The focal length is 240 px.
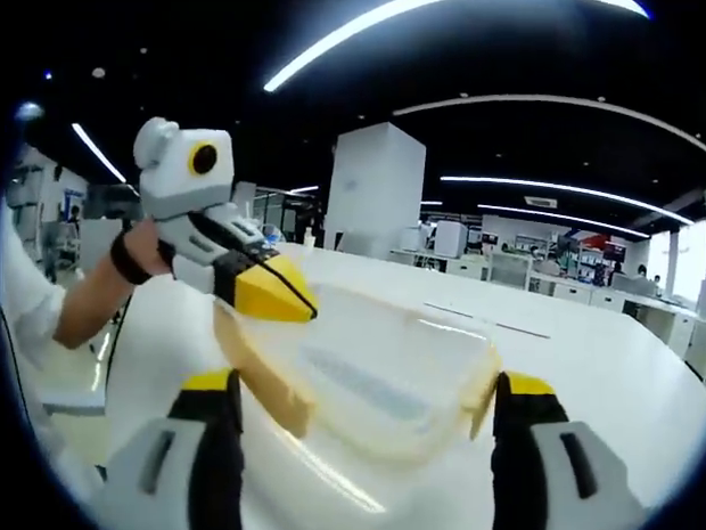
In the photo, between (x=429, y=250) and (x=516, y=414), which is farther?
(x=429, y=250)

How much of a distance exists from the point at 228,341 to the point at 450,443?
6.61 inches

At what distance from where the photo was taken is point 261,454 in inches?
4.30

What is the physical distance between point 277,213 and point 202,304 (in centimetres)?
519.3

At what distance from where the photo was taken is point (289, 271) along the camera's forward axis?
0.491 ft

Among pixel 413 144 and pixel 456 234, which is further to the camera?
pixel 413 144

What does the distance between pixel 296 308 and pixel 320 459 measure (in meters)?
0.101

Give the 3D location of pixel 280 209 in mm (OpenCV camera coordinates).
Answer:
(-1633, -1257, 5136)

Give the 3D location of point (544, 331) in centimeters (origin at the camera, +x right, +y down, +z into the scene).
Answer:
(39.1, 13.4, 36.1)

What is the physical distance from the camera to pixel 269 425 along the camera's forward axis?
0.453 ft

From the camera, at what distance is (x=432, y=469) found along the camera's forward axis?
0.349ft

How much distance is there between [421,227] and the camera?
2.916 m

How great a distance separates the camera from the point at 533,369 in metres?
0.224

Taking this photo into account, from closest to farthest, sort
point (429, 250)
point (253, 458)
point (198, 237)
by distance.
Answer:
point (253, 458)
point (198, 237)
point (429, 250)

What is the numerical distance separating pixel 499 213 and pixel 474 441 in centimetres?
590.7

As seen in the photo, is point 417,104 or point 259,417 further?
point 417,104

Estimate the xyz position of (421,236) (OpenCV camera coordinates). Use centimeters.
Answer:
(86.0, -36.0, 290.6)

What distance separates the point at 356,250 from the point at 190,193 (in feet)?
10.011

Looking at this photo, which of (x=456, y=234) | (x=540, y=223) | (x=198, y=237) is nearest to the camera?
(x=198, y=237)

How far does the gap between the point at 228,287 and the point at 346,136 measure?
12.723 feet

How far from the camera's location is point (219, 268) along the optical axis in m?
0.127

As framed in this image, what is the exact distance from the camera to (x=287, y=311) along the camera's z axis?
5.16 inches

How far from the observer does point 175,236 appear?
0.426ft
